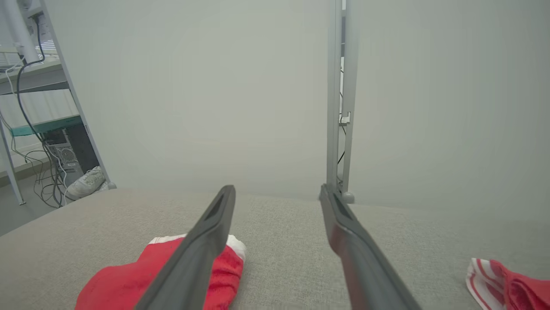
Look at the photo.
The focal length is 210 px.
<question>Tell me the distance from the viewpoint to point (456,68). Answer in mm.</question>
<answer>498</answer>
<question>Range to point (163,43), in mm?</question>
<answer>648</answer>
<question>How far does the camera sit from point (374,277), in mm?</question>
<answer>61</answer>
<question>Which object, point (156,136) or point (275,115), has more distance to the camera?</question>
<answer>point (156,136)</answer>
